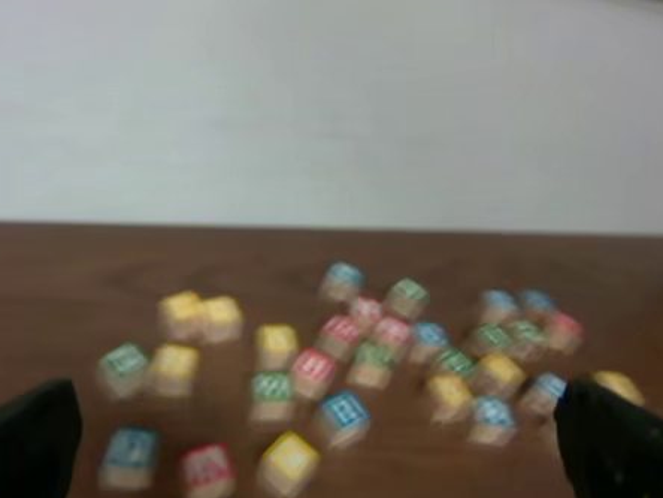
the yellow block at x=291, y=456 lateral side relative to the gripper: Left
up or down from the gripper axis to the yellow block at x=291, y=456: Down
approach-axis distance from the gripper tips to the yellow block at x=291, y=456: 19.4 centimeters
